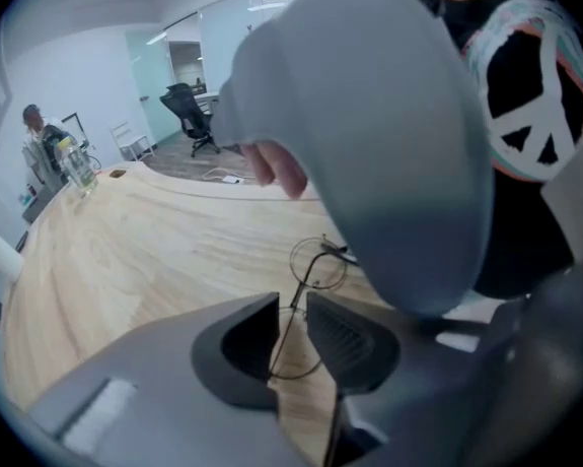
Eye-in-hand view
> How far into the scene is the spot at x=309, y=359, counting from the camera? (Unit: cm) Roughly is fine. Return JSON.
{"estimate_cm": 10}
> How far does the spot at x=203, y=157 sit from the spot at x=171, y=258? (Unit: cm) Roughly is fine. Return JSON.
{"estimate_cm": 223}
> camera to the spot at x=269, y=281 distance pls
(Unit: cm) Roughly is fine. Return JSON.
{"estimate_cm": 14}
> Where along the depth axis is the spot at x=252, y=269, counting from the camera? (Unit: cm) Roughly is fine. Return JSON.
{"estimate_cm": 14}
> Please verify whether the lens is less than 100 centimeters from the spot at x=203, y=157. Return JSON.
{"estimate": false}
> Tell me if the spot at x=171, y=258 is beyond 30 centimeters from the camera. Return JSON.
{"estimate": false}
